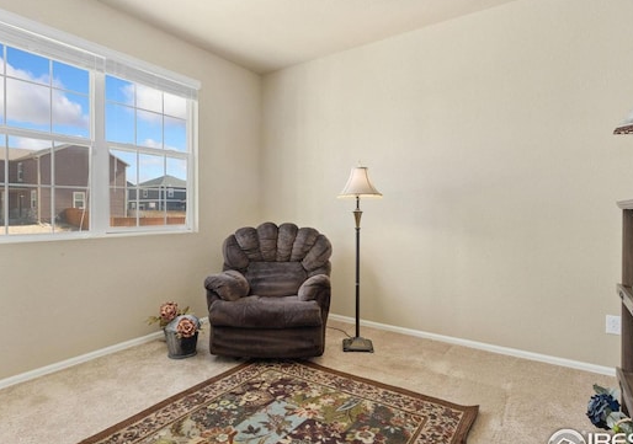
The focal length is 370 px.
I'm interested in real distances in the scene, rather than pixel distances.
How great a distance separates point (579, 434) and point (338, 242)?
235 cm

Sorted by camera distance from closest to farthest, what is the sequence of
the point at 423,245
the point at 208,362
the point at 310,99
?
the point at 208,362, the point at 423,245, the point at 310,99

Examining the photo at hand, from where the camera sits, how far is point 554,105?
270cm

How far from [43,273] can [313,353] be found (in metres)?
1.94

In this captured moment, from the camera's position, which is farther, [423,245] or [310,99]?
[310,99]

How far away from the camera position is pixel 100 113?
2812 mm

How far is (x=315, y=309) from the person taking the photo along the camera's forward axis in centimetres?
262

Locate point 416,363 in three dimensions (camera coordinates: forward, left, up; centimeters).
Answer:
(269, -73, -104)

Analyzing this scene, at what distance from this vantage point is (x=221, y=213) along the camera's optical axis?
3793 mm

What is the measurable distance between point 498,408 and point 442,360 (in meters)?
0.68

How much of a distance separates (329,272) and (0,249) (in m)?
2.29

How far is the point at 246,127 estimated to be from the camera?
13.4ft

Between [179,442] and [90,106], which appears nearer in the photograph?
[179,442]

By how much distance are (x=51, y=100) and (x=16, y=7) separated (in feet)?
1.85

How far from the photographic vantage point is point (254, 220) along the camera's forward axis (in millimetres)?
4205

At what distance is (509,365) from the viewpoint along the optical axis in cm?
267

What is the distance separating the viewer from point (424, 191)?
325 cm

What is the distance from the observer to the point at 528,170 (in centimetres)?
280

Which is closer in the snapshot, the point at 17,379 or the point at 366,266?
the point at 17,379

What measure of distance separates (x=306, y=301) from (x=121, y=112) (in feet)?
7.09

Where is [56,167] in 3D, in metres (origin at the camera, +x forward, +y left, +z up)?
(2.57, 1.87, 0.39)

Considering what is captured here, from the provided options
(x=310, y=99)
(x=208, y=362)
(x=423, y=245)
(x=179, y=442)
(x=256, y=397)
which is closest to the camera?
(x=179, y=442)

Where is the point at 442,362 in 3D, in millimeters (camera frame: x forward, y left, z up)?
(2724, -928, -1040)
